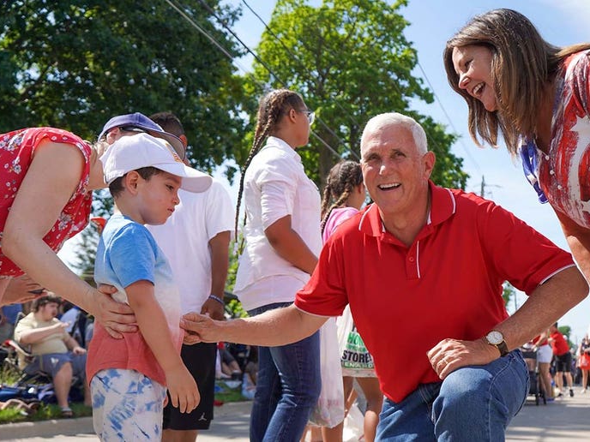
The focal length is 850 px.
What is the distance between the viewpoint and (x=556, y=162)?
3.18m

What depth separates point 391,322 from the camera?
3.33m

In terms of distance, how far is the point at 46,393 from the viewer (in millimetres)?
11114

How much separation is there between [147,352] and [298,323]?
2.39 ft

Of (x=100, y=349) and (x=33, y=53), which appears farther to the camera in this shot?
(x=33, y=53)

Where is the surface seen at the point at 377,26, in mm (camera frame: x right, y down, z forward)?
(3817, -8956, 39181)

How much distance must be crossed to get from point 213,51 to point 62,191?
2047 centimetres

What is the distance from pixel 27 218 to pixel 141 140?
54 centimetres

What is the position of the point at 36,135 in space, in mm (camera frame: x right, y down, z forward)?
(-1024, -338, 3394)

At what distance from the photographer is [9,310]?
41.0 feet

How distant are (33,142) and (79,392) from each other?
971 cm

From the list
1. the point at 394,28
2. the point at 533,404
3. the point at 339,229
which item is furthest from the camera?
the point at 394,28

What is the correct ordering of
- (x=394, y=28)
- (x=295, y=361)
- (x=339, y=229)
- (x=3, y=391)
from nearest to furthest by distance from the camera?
1. (x=339, y=229)
2. (x=295, y=361)
3. (x=3, y=391)
4. (x=394, y=28)

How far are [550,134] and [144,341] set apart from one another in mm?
1750

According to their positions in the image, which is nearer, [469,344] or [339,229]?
[469,344]

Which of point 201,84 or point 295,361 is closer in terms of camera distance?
point 295,361

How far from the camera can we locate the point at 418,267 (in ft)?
10.8

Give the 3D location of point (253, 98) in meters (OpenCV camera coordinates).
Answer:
(-1.41, -4.15, 28.94)

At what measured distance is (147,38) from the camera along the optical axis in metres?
21.8

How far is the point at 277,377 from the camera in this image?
469 centimetres

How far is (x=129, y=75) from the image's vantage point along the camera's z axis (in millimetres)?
20773

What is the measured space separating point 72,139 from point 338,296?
49.9 inches

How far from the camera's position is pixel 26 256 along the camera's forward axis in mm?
3148
